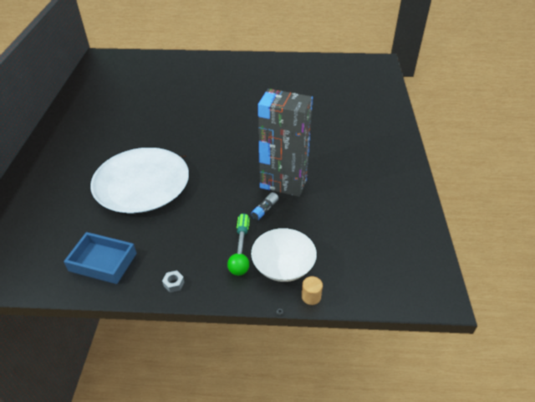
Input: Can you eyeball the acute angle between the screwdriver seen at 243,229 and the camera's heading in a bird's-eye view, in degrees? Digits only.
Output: 3
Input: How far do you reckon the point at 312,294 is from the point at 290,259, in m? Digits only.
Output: 0.109
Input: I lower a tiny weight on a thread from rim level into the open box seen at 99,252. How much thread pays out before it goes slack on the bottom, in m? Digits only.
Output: 0.024
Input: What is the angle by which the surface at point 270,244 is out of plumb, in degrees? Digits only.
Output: 35
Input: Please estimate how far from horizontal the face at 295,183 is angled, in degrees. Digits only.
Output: 89
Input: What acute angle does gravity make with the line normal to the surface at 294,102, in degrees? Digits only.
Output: 0
